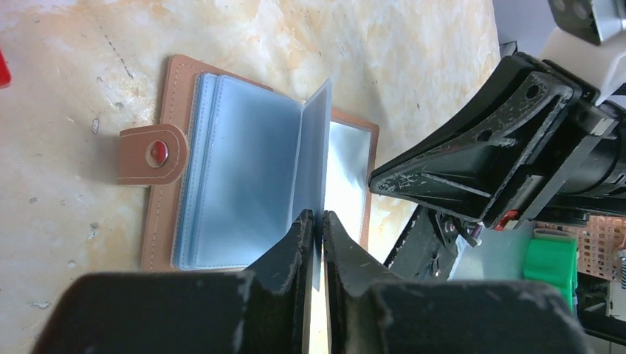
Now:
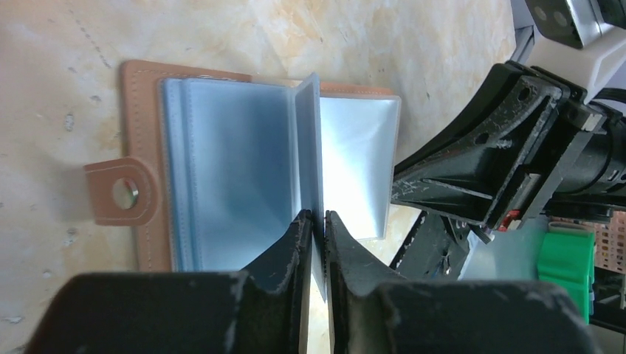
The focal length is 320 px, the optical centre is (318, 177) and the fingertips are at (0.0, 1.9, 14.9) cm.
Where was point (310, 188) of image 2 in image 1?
[310, 191]
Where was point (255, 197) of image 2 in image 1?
[260, 197]
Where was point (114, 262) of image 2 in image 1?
[131, 255]
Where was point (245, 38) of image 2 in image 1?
[251, 52]
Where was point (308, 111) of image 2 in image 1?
[318, 115]
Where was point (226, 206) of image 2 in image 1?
[231, 200]
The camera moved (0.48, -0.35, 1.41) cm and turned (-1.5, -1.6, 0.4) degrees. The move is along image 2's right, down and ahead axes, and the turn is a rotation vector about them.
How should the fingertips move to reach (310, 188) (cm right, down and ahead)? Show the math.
Match in image 1: (310, 191)
Lens distortion: small
Corrected for the turn = (310, 191) rotated by (1.5, 1.6, -0.4) degrees = (319, 183)
Shift in x = 319 - 310 = 9 px, too small to triangulate
Depth by eye ≈ 15.1 cm
Right of the camera = (x - centre x) · depth / focal length = (310 - 318) · 15.1 / 320 = -0.4 cm
Down from the camera = (y - centre y) · depth / focal length = (188 - 177) · 15.1 / 320 = 0.5 cm
From the fingertips = (right, down, depth) - fingertips = (-0.4, 0.5, 15.1) - (0.0, 1.9, 14.9) = (-0.4, -1.4, 0.2) cm
Would the fingertips close on that exact spot? maybe
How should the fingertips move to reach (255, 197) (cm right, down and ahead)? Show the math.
Match in image 1: (260, 197)
Lens distortion: small
Corrected for the turn = (260, 197) rotated by (1.5, 1.6, -0.4) degrees = (269, 189)
Shift in x = 269 - 255 = 14 px
Pixels from centre = 269 - 318 = -49 px
Depth = (focal length · move right - pixels from centre · move ahead) / shift = (320 · 0.48 - (-49) · 1.41) / 14 = (153.6 - (-69.09)) / 14 = 222.69 / 14 = 15.9 cm
Right of the camera = (x - centre x) · depth / focal length = (255 - 318) · 15.9 / 320 = -3.1 cm
Down from the camera = (y - centre y) · depth / focal length = (197 - 177) · 15.9 / 320 = 1.0 cm
From the fingertips = (right, down, depth) - fingertips = (-3.1, 1.0, 15.9) - (0.0, 1.9, 14.9) = (-3.1, -0.9, 1.0) cm
Would the fingertips close on that exact spot? maybe
